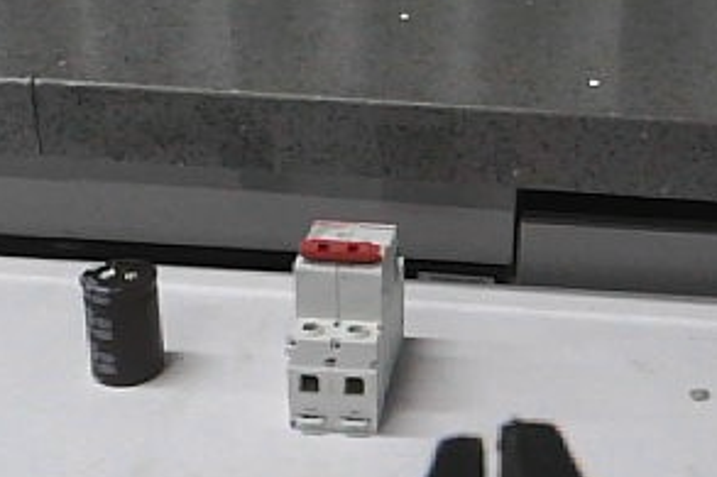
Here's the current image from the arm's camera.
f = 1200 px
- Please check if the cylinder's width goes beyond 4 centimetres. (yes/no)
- No
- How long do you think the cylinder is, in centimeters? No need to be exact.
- ~5 centimetres
